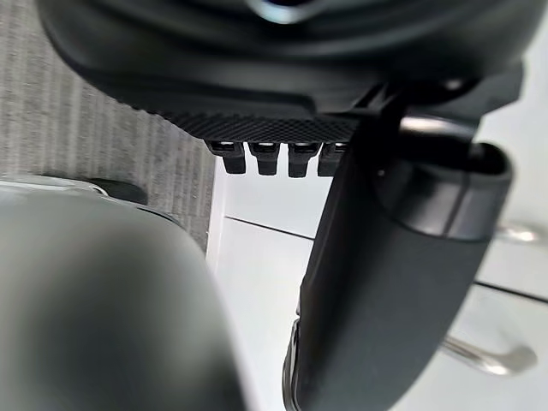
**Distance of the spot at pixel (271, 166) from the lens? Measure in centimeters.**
15.4 cm

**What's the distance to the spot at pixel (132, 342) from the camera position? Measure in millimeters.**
57 mm

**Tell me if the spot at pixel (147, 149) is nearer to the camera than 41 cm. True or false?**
false

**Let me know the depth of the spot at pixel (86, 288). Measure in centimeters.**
6.2 cm

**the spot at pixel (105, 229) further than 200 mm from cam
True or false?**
false

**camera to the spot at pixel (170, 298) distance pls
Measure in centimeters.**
9.0 cm

